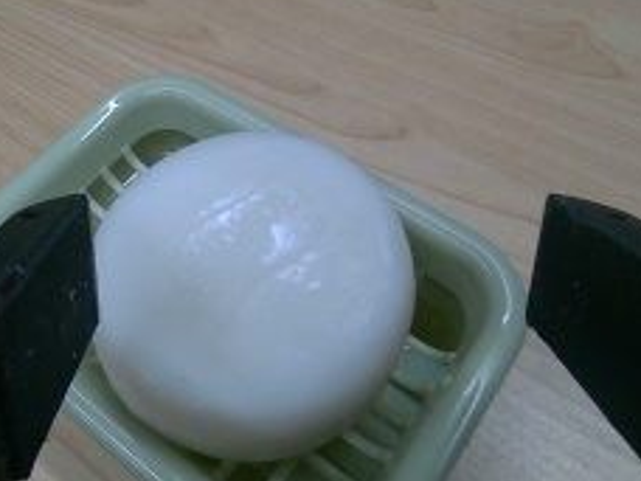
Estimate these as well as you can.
Prompt: Locate the pale green slatted soap dish with one point. Answer n/a if you can't see it.
Response: <456, 296>

Prompt: Of the two, point <82, 57> and point <96, 299>, which is closest to the camera?
Response: point <96, 299>

Prompt: Where in the image can you see a white soap bar? Answer n/a if you can't see it.
Response: <254, 288>

